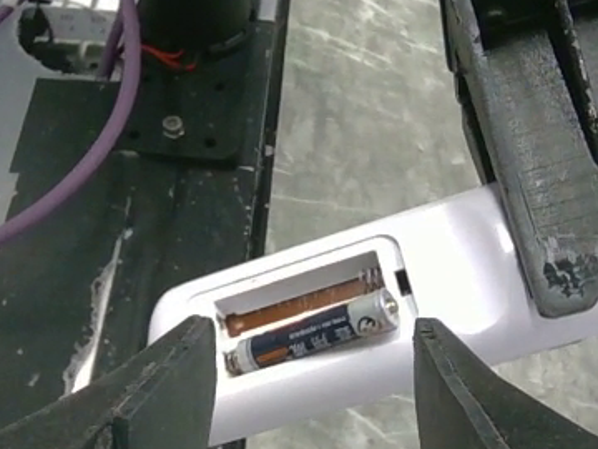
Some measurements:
- Next: depth of the spot at pixel 40,358 minus depth of the spot at pixel 329,358. Measure in cm. Roughly is fine. Say it as you would aloud.
- Fifteen centimetres
